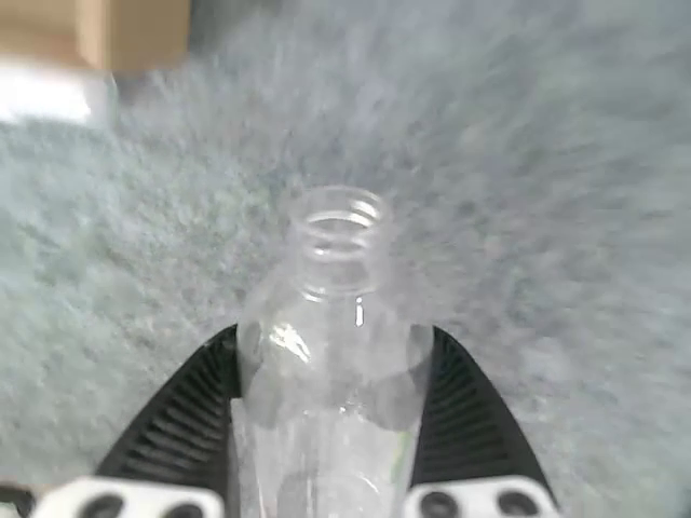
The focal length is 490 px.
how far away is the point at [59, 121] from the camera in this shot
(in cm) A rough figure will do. 16 cm
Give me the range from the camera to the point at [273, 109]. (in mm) 153 mm
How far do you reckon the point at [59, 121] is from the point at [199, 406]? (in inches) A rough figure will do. 4 in
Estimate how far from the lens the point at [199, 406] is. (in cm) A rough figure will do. 10 cm
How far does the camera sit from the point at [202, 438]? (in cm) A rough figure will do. 9 cm
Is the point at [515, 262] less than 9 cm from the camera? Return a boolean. false
